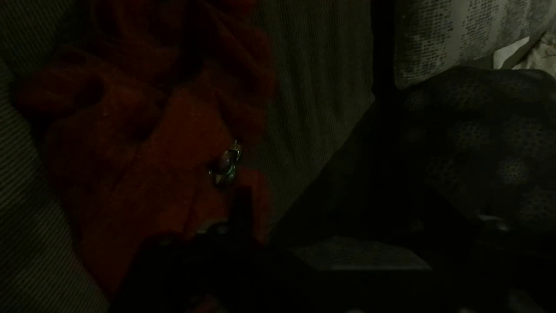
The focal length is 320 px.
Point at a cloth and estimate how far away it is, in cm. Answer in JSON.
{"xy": [145, 98], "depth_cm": 38.4}
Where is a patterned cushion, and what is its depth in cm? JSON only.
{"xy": [450, 31], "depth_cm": 61.4}
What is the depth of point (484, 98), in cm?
60.0
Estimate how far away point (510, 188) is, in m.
0.517
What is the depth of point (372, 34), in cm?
64.9
